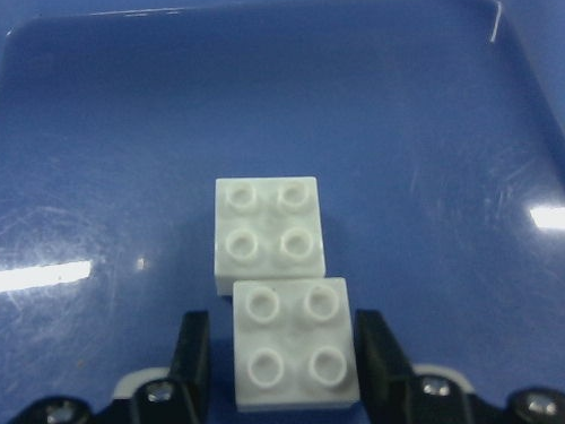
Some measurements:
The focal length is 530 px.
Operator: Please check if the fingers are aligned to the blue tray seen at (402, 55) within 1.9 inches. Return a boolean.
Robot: false
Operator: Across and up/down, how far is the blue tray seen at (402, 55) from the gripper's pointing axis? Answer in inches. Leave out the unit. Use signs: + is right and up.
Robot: (2.1, 3.6)
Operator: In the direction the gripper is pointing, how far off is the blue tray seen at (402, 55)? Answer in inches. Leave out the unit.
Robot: 2.7
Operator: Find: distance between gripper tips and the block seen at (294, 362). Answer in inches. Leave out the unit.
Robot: 1.1
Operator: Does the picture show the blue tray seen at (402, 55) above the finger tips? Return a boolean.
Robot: true
